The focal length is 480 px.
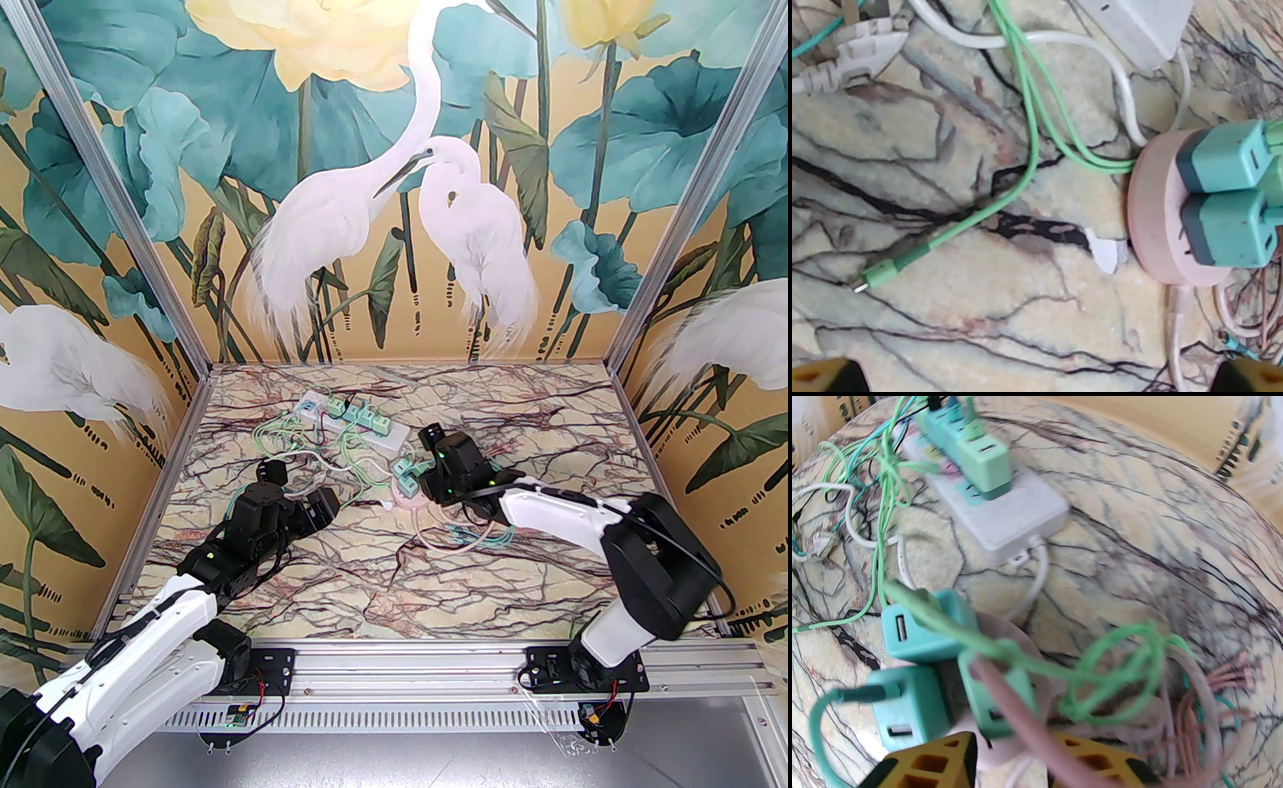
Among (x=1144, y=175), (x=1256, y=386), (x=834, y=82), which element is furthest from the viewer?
(x=1144, y=175)

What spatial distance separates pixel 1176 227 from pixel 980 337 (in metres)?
0.123

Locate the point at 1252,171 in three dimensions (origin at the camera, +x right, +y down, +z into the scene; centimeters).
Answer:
(11.3, -1.1, 23.1)

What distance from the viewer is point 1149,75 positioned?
31.6cm

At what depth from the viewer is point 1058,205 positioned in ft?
0.825

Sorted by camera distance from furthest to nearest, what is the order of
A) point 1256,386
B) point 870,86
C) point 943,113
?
point 943,113, point 870,86, point 1256,386

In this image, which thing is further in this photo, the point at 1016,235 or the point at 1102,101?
the point at 1102,101

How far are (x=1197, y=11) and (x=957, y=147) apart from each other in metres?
0.276

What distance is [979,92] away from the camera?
0.758 ft

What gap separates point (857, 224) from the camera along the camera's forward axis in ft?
0.610

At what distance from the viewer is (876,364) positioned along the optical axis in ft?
0.595

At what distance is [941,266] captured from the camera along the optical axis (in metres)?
0.207

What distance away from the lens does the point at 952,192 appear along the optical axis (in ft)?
0.705

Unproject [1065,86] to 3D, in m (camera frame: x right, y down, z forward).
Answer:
(0.016, -0.062, 0.266)

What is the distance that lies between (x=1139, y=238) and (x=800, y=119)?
0.192 m

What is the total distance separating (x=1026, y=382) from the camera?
22.4cm

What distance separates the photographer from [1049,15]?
26.7 centimetres

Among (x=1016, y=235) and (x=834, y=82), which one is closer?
(x=834, y=82)

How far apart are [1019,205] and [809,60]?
12.2 centimetres

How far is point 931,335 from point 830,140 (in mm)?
94

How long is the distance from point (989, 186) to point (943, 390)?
10.0 cm

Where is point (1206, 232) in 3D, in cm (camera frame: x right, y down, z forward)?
(9.3, 2.1, 25.0)

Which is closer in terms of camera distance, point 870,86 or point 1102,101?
point 870,86
